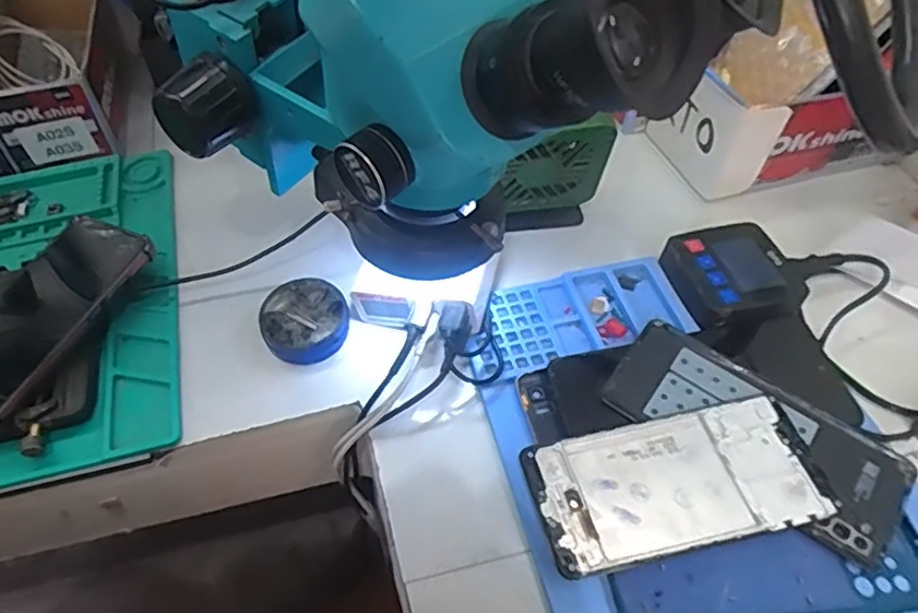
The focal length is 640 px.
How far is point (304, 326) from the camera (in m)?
0.452
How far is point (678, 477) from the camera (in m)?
0.352
